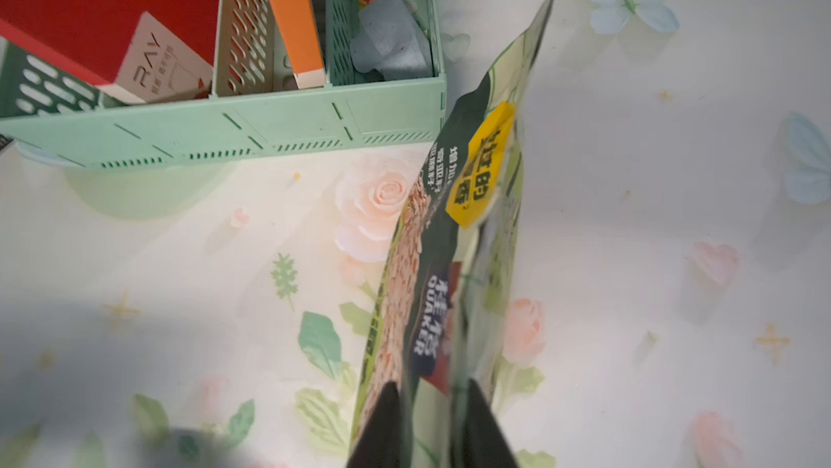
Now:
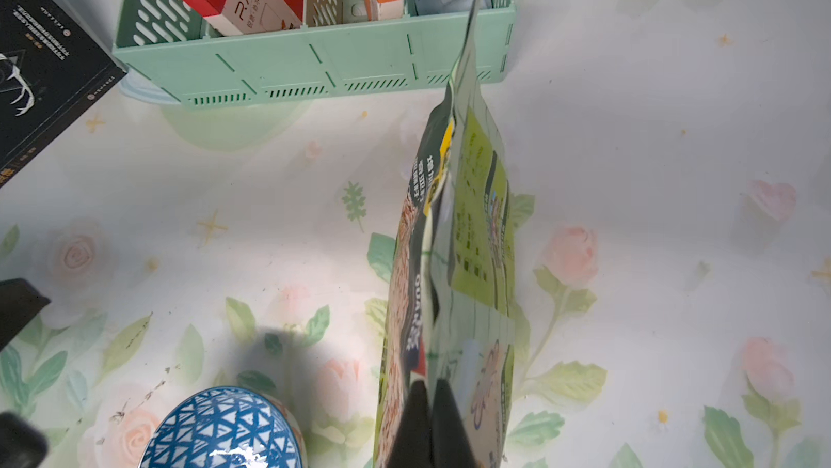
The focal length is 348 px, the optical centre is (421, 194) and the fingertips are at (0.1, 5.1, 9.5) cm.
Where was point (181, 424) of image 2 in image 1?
out of view
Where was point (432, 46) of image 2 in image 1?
[362, 111]
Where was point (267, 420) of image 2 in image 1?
out of view
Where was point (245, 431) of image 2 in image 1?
out of view
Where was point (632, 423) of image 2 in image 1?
out of view
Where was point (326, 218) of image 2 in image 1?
[252, 296]
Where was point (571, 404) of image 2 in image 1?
out of view
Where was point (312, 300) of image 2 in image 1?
[235, 393]
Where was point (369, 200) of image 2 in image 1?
[301, 274]
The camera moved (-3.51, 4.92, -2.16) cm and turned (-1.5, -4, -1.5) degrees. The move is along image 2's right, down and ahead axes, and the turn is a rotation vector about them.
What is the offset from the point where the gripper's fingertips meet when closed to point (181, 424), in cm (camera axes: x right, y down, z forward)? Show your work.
Same point in image 1: out of view, so can't triangulate
Depth by eye ≈ 25.7 cm
Right of the camera ≈ -17.8 cm
Down from the camera ≈ 15.8 cm
From the fingertips = (right, down, depth) - fingertips = (-17.8, 15.8, 25.7) - (0.1, 5.1, 9.5) = (-17.9, 10.7, 16.2) cm
Is that point where the fingertips would close? no
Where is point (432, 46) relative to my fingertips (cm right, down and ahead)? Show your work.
Same point in image 1: (362, 111)
Lens distortion: small, but non-square pixels can throw off triangulation
Depth by eye ≈ 30.0 cm
Right of the camera ≈ 1.0 cm
Down from the camera ≈ -12.0 cm
From the fingertips = (right, down, depth) - fingertips = (1.0, -12.0, 30.0) - (0.1, 5.1, 9.5) = (0.9, -17.1, 20.5) cm
Is that point where the fingertips would close? no
